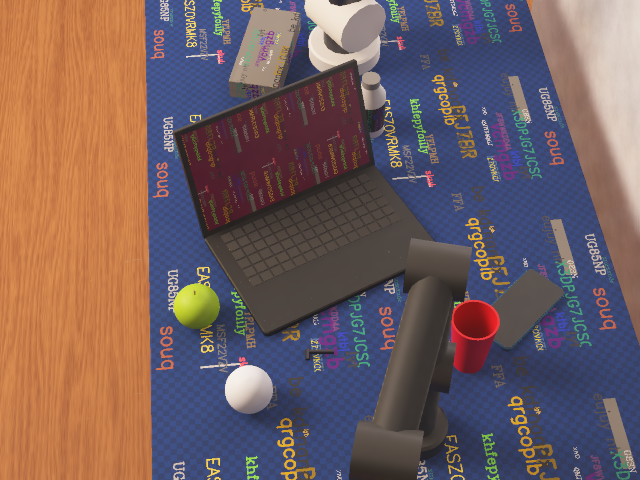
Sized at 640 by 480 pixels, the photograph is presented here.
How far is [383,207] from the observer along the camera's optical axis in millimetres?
1805

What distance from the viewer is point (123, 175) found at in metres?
2.855

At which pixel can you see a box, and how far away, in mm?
[265, 53], 1988 mm

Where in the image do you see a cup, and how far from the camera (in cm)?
(473, 326), 162.1 cm

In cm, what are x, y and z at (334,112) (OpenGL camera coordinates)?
(2.3, 20.0, -178.0)

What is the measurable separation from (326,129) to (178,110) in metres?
0.309

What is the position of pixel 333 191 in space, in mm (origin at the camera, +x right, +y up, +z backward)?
(22, 78, -1826)

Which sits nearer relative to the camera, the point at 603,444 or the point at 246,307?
the point at 603,444

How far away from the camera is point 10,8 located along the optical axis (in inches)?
127.76

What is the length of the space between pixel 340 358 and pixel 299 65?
615 millimetres

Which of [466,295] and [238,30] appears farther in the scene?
[238,30]

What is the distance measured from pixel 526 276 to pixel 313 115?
410mm

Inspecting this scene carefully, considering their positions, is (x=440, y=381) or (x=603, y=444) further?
(x=603, y=444)

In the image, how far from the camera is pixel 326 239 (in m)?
1.766

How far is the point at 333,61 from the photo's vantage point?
6.493 feet

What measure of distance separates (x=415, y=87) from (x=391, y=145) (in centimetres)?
14.5

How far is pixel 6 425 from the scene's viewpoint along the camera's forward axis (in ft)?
7.952

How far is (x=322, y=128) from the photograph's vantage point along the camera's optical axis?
1783 millimetres

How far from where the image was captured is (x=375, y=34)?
6.458 ft
